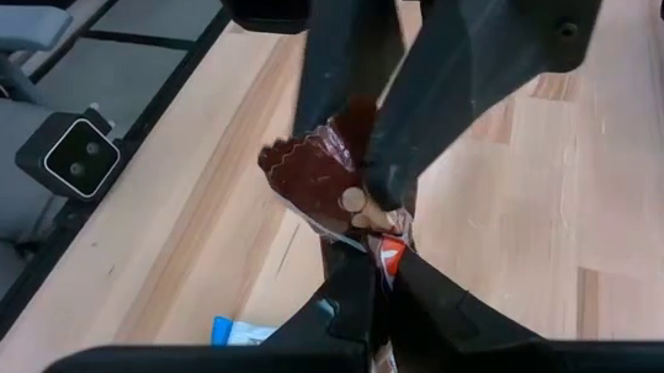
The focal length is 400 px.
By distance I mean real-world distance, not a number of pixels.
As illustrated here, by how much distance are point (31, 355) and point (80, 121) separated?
5.82 inches

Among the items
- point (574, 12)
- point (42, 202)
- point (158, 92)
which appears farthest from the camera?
point (42, 202)

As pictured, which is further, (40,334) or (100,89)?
(100,89)

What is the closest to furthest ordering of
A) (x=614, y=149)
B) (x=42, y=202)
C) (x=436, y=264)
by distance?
1. (x=436, y=264)
2. (x=614, y=149)
3. (x=42, y=202)

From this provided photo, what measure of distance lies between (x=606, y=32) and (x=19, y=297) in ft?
1.541

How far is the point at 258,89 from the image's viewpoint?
13.42 inches

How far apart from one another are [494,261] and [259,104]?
215 mm

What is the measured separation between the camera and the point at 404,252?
0.095m

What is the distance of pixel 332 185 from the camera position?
9.0 cm

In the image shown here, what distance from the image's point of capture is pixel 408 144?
0.080 meters

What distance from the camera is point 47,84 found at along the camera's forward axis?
1885 millimetres

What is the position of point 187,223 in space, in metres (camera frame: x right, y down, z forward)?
(-0.097, 0.025, 0.274)

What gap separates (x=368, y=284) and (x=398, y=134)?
3.0cm

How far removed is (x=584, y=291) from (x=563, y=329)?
0.084ft

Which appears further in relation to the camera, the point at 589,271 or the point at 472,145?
the point at 472,145

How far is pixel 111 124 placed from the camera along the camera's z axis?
0.310 meters

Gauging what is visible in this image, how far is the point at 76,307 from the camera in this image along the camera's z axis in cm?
25.2

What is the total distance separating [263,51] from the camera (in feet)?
1.214

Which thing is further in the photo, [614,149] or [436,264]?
[614,149]

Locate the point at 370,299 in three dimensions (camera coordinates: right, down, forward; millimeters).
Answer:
(7, 21, 72)

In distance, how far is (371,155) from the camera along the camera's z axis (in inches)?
3.16

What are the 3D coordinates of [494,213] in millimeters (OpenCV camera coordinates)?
(100, 17, 242)

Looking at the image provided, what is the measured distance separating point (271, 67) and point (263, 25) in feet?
0.629
